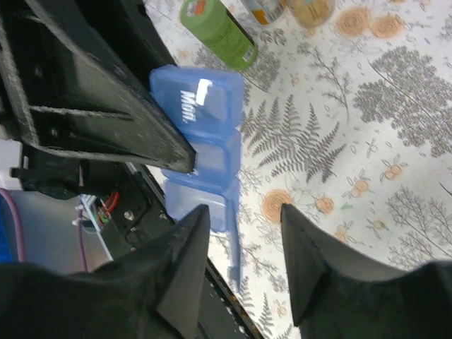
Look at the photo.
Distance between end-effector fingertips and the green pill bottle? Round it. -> Distance is 27 cm.
